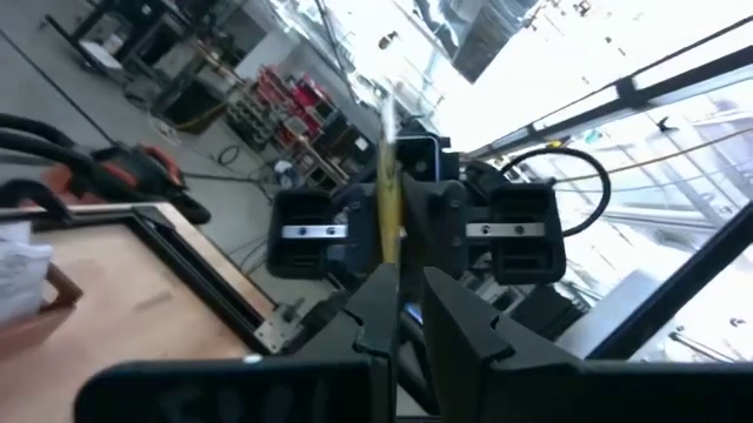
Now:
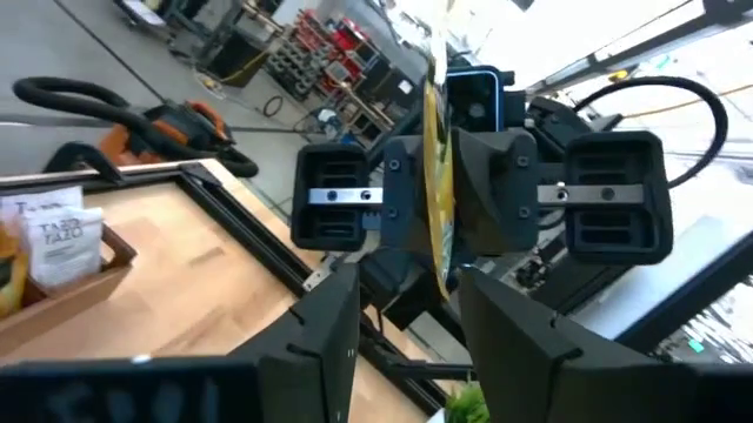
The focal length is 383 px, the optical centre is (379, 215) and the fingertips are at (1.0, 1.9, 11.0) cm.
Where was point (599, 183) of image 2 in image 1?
[513, 222]
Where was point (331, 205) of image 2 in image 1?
[301, 239]
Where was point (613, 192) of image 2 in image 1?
[523, 228]
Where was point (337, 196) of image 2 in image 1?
[306, 232]
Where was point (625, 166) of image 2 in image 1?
[533, 210]
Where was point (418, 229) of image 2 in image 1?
[374, 257]
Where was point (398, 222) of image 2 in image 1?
[358, 252]
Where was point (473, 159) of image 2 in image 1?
[416, 200]
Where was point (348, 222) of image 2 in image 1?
[315, 255]
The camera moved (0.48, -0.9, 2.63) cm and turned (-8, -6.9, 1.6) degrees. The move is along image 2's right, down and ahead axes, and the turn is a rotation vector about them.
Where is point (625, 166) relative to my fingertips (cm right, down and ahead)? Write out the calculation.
Match in image 1: (533, 210)
Lens distortion: small, but there's too little parallax to triangulate reliably
Depth by eye ≈ 18.8 cm
Right of the camera = (x − centre x) × depth ÷ focal length = (625 − 379) × 18.8 ÷ 383 = 12.1 cm
Down from the camera = (y − centre y) × depth ÷ focal length = (166 − 215) × 18.8 ÷ 383 = -2.4 cm
Offset = (right, down, depth) − fingertips = (12.1, -2.4, 18.8) − (1.0, 1.9, 11.0) = (11.1, -4.3, 7.8) cm
Is that point where the fingertips would close? no
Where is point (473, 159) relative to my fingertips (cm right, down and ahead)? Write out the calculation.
Match in image 1: (416, 200)
Lens distortion: small, but there's too little parallax to triangulate reliably
Depth by eye ≈ 13.8 cm
Right of the camera = (x − centre x) × depth ÷ focal length = (473 − 379) × 13.8 ÷ 383 = 3.4 cm
Down from the camera = (y − centre y) × depth ÷ focal length = (159 − 215) × 13.8 ÷ 383 = -2.0 cm
Offset = (right, down, depth) − fingertips = (3.4, -2.0, 13.8) − (1.0, 1.9, 11.0) = (2.4, -3.9, 2.8) cm
Is that point where the fingertips would close? no
